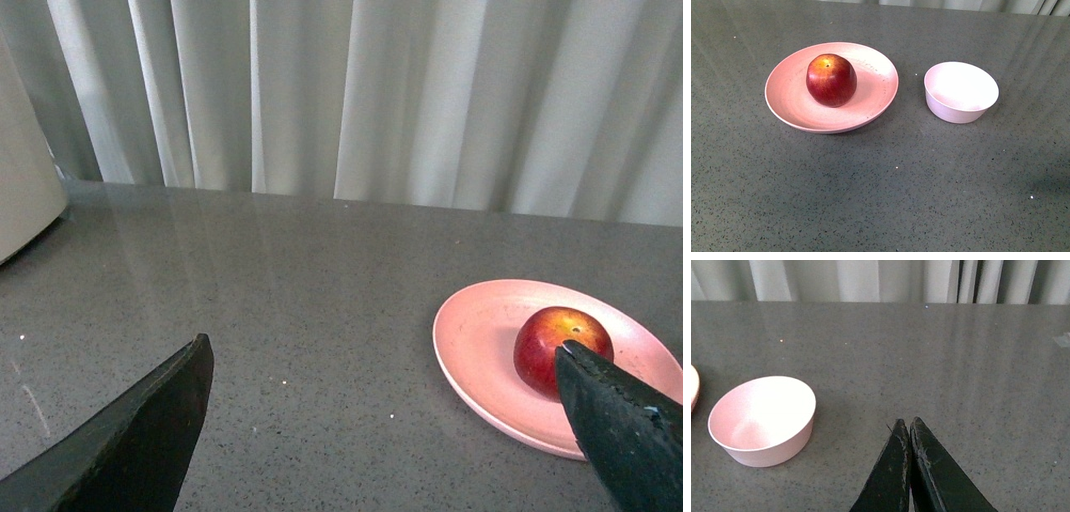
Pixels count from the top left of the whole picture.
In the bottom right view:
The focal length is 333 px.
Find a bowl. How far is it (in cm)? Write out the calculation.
Pixel: (764, 420)
Endpoints: (730, 455), (803, 382)
Size in the image = √((803 − 730)² + (455 − 382)²) = 103 px
Actual size ≈ 12.0 cm
Depth = focal length × actual size ÷ size in the image = 333 × 12.0 ÷ 103 = 38.8 cm
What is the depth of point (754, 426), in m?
0.416
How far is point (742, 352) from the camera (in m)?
0.574
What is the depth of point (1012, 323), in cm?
66.4
